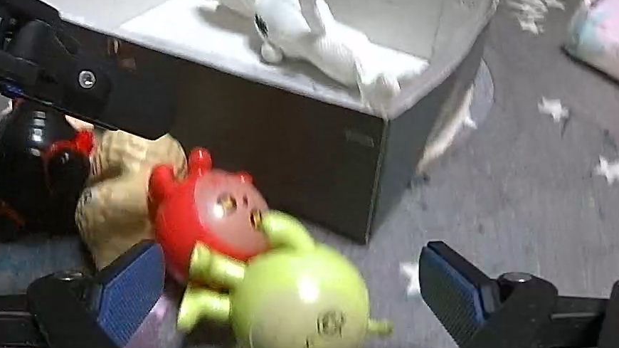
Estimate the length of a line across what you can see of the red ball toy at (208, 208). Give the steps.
True size ≈ 4.3 cm
Edge pixels: (154, 227), (258, 191)
Size in pixels = √((258 - 154)² + (227 - 191)²) = 110 px
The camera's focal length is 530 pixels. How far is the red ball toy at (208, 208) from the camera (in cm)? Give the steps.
Depth = focal length × true size / size in pixels = 530 × 4.3 / 110 = 20.7 cm
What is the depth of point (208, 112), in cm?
25.4
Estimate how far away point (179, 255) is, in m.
0.19
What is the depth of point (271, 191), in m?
0.26
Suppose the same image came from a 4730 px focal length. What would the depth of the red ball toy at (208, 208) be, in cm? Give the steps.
Depth = focal length × true size / size in pixels = 4730 × 4.3 / 110 = 184.9 cm
